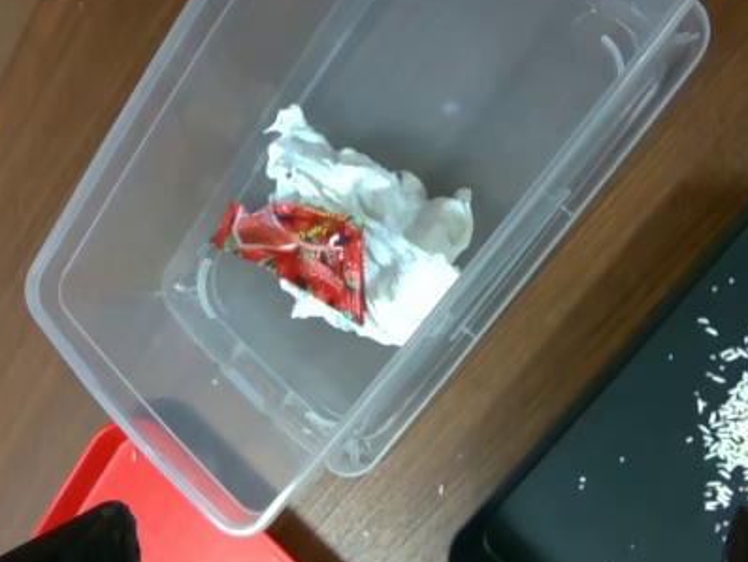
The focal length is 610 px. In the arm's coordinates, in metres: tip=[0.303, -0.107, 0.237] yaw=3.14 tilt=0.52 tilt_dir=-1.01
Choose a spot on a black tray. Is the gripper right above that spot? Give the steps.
Black tray: at (554, 534)
Spot straight below the gripper: (565, 378)
Gap right in the picture ≈ -0.005 m
Gap up in the picture ≈ -0.086 m
Picture right, in the arm's axes = (cos(yaw), sin(yaw)) = (cos(3.14), sin(3.14)) = (-1.000, 0.002)
Picture up, in the arm's axes = (-sin(yaw), cos(yaw)) = (-0.002, -1.000)
Move = gap right × picture right + gap up × picture up = -0.005 × (-1.000, 0.002) + (-0.086) × (-0.002, -1.000) = (0.005, 0.086) m
New position = tip + move = (0.303, -0.107) + (0.005, 0.086) = (0.308, -0.021) m
Length of the move = √(0.005² + 0.086²) = 0.086 m
Lined up (within 0.02 m)? 0.086 ≥ 0.02, so no
